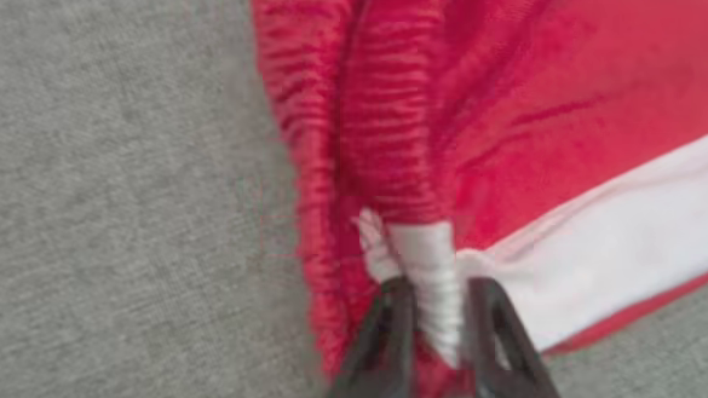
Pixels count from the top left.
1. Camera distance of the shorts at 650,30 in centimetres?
Close to 12.2 centimeters.
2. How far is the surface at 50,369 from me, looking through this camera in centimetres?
About 10.1 centimeters.
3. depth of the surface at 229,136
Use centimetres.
It's roughly 11.6 centimeters from the lens.
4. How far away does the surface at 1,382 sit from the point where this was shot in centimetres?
10.0 centimeters, roughly.
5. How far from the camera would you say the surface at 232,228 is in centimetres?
Roughly 11.0 centimeters from the viewpoint.
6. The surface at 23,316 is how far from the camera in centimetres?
The surface at 23,316 sits about 10.3 centimeters away.
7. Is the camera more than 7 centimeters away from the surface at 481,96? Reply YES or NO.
YES
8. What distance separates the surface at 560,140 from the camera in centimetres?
It's about 11.7 centimeters away.
